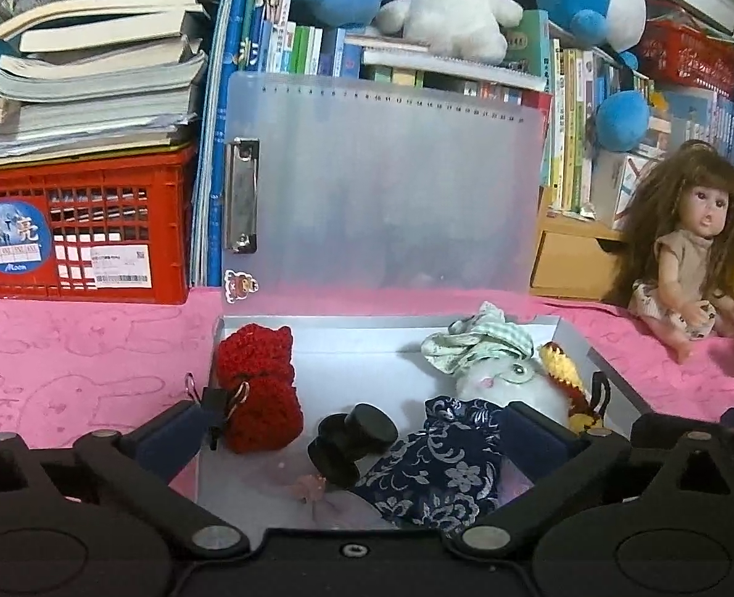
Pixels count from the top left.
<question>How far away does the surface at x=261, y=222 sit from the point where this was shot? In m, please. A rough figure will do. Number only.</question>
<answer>0.40</answer>
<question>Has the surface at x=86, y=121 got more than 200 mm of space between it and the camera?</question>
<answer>yes</answer>
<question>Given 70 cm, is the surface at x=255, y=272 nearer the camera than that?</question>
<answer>yes</answer>
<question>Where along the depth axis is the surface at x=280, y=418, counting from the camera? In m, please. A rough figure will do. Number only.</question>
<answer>0.25</answer>
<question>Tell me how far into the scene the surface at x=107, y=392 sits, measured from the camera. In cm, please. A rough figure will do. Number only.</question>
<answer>29</answer>
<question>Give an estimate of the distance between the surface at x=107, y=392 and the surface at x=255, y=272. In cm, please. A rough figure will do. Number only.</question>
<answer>17</answer>
